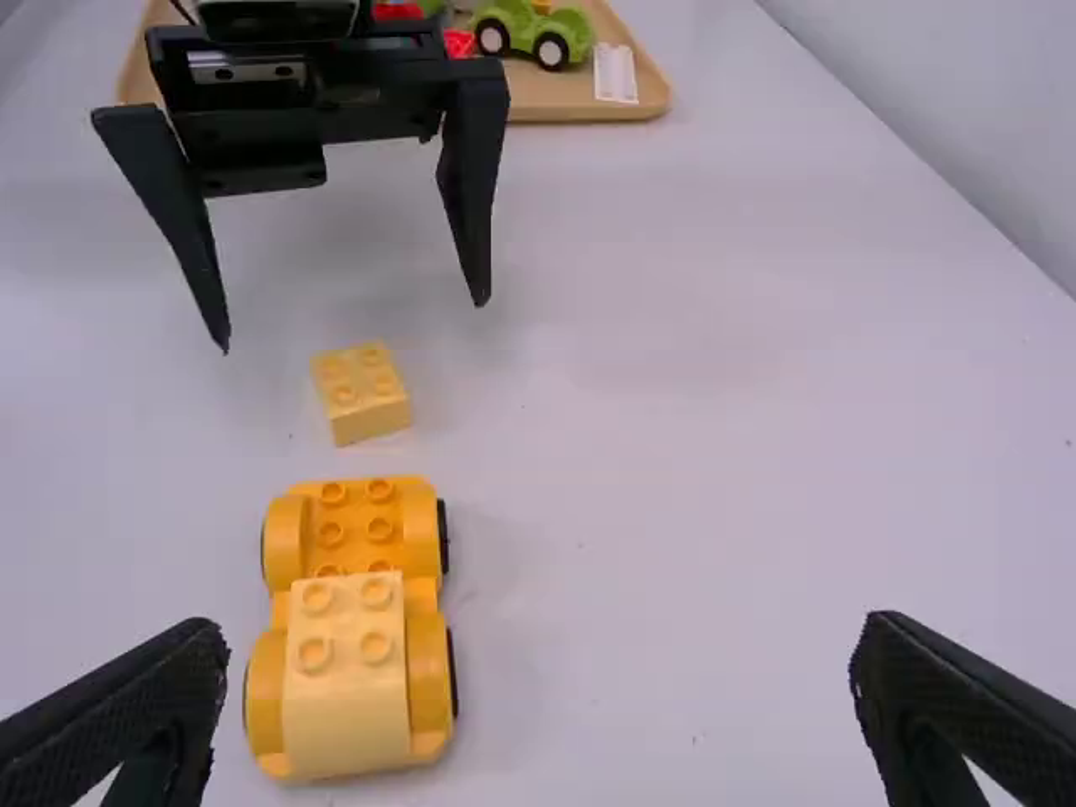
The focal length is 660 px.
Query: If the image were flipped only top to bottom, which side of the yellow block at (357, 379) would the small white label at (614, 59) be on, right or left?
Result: right
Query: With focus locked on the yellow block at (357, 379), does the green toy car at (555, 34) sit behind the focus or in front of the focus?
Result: behind the focus
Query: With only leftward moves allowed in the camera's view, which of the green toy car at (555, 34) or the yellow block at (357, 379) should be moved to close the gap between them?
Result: the green toy car
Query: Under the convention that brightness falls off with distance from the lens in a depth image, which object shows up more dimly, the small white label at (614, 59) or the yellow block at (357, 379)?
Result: the small white label
